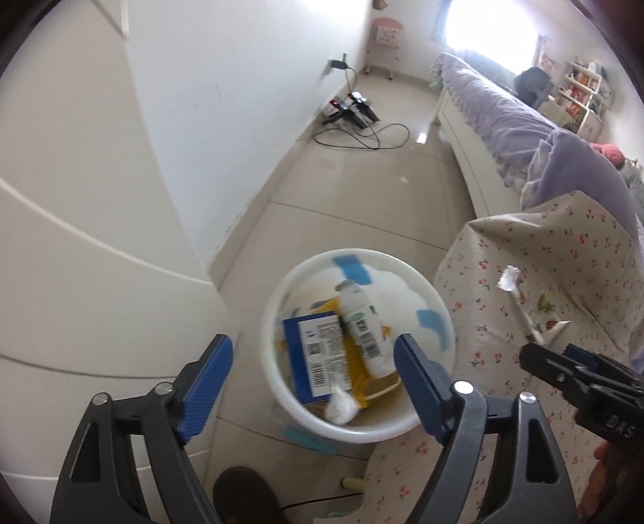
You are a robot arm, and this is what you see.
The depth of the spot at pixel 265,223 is 659mm.
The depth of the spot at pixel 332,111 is 1014mm.
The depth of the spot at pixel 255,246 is 614mm.
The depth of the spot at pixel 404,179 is 845mm.
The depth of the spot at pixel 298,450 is 375mm.
